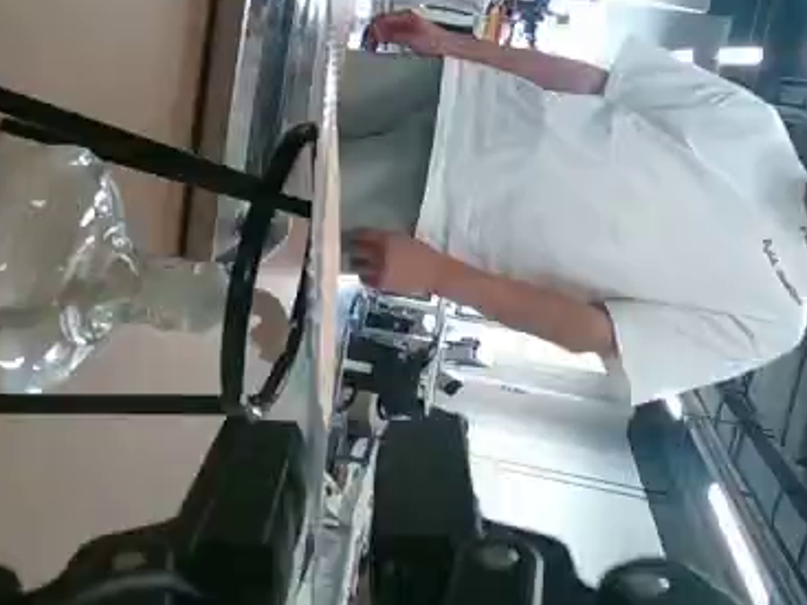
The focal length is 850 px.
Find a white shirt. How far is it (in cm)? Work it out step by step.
Location: (645, 199)
Opposite edges: (557, 287), (717, 77)
Size in the image = √((717 − 557)² + (287 − 77)²) = 264 px
Actual size ≈ 40.3 cm
Distance from the camera = focal length × actual size ÷ size in the image = 850 × 40.3 ÷ 264 = 129.8 cm
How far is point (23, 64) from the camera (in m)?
0.31
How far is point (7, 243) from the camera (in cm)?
25.3
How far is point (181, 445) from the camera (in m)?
0.58
